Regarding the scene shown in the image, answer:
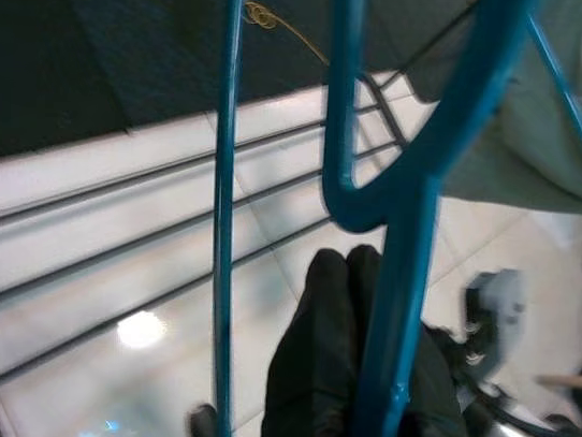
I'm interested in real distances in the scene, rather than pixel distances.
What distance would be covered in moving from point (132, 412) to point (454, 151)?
816 mm

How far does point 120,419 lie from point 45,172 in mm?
447

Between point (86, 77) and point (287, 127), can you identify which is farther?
point (287, 127)

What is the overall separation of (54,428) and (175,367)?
198 mm

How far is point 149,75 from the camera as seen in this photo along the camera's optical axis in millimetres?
916

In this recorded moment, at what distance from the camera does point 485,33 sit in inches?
2.66

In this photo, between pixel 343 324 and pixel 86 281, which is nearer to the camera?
pixel 343 324

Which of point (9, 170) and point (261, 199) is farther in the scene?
point (261, 199)

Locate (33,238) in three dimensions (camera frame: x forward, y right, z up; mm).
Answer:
(755, -433, -34)

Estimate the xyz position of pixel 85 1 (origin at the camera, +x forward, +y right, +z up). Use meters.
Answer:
(0.891, -0.415, 0.439)

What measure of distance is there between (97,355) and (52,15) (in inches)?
25.50

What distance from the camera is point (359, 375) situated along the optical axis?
0.214 ft

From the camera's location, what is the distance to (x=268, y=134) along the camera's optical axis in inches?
39.99

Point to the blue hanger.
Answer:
(397, 277)

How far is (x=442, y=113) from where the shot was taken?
2.78 inches

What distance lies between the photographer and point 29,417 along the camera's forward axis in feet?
2.250

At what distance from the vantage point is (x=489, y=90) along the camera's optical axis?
0.067 metres

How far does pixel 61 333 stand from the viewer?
2.415ft
